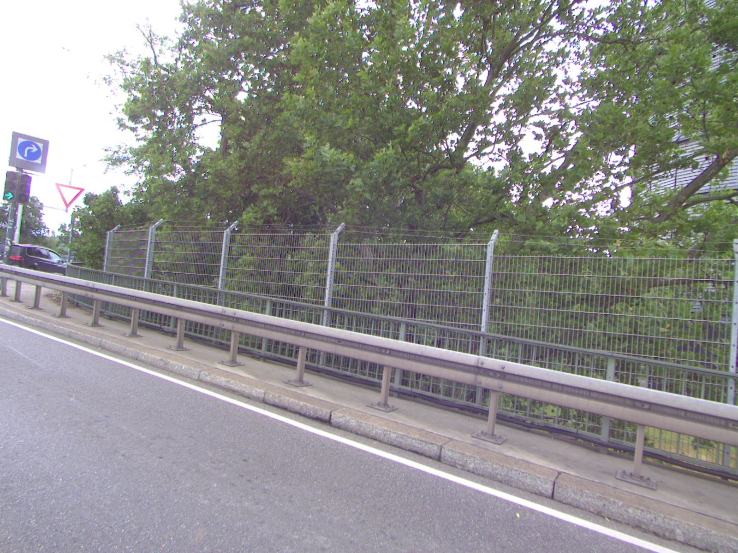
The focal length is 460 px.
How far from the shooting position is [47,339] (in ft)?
25.7

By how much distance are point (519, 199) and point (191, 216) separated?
382 inches

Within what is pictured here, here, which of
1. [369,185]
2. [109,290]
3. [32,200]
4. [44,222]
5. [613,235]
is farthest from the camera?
[44,222]

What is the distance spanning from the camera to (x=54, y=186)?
14.8 metres

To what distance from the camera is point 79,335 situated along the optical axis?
805cm

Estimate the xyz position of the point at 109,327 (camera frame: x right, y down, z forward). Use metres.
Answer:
(-5.09, 0.97, 9.09)

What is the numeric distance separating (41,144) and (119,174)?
742cm

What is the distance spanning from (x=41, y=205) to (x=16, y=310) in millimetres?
43635

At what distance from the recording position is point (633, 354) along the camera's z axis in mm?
5593

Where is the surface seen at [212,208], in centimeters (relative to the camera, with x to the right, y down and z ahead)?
(-408, -173, 1211)

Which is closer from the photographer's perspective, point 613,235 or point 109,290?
point 613,235

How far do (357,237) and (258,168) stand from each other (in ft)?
12.4

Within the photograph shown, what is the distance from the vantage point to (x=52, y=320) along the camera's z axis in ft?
30.3

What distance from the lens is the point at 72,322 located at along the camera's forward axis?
920cm

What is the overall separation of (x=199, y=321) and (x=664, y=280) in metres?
6.26

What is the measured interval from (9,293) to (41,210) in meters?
38.8

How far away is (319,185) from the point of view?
9.26 meters

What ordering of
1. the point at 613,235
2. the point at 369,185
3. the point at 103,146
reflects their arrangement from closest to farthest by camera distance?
the point at 613,235 → the point at 369,185 → the point at 103,146

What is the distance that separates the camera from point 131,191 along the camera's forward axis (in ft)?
65.0

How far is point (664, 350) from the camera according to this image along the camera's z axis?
535 centimetres

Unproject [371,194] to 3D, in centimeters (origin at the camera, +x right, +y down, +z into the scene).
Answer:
(4, -131, 762)

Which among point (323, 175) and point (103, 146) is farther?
point (103, 146)
